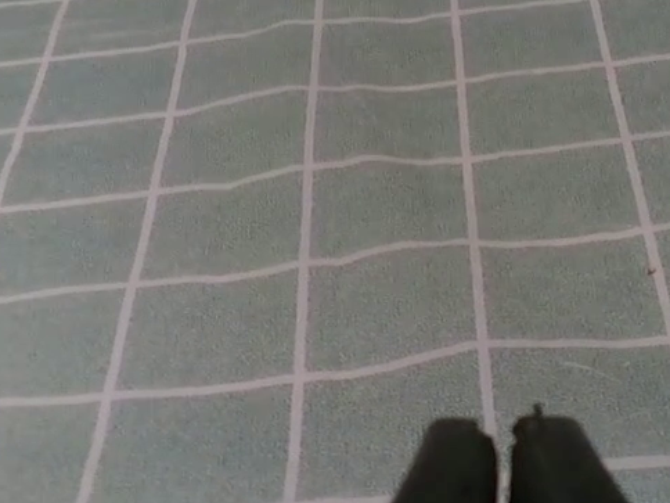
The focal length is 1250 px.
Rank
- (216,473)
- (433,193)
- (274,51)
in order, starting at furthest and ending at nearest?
(274,51) → (433,193) → (216,473)

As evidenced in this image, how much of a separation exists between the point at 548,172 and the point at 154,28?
0.156 metres

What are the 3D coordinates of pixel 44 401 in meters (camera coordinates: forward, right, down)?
(0.317, -0.070, 0.036)

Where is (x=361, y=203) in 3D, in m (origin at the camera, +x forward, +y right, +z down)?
(0.355, 0.008, -0.014)

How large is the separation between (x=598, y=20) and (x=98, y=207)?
0.559 feet

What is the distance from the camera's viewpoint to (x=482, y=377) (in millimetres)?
302

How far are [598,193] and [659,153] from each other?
2.5 centimetres

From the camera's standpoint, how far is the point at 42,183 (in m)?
0.380

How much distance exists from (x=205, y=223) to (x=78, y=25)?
0.121 metres

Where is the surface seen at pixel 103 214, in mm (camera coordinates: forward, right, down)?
(366, -66, -11)

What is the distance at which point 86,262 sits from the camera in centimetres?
35.2

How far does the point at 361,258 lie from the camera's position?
0.339m

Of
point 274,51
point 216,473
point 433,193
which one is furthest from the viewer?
point 274,51

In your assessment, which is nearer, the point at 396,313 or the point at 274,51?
the point at 396,313

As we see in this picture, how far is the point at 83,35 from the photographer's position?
436mm

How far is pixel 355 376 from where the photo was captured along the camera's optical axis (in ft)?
1.011

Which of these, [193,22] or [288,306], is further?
[193,22]

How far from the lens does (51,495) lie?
0.296 meters

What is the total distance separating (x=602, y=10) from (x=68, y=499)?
0.232 m

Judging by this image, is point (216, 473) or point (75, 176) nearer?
point (216, 473)

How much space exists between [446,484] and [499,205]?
251 millimetres

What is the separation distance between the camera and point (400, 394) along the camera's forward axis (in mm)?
302

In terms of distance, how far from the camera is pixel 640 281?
317 mm
